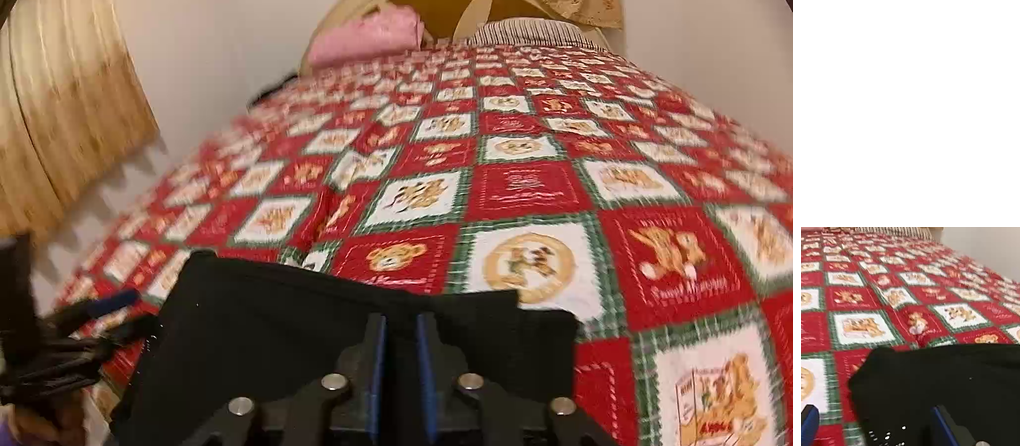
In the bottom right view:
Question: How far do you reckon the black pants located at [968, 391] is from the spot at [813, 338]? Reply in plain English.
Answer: Estimated: 0.190 m.

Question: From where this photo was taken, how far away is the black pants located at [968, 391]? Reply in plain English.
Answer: Roughly 0.148 m from the viewpoint.

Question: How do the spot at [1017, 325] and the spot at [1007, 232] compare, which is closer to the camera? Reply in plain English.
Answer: Pretty sure it's the spot at [1017, 325].

